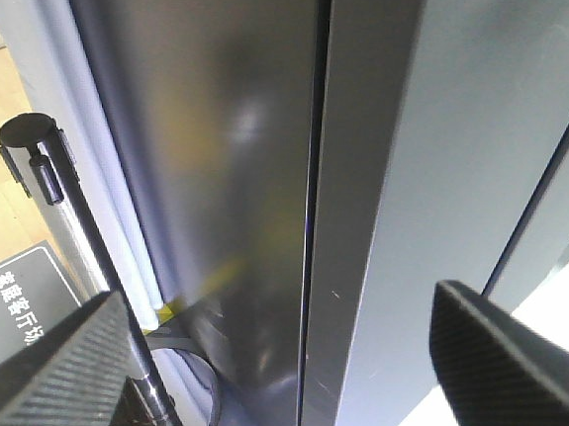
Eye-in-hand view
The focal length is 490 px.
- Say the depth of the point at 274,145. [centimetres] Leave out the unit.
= 46.5
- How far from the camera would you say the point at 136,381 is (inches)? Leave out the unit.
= 41.7
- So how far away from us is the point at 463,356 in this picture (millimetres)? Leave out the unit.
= 105
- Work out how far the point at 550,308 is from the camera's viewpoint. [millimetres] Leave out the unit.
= 1240
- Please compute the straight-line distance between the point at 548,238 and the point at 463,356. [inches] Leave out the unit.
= 35.0
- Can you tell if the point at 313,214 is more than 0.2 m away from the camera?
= yes
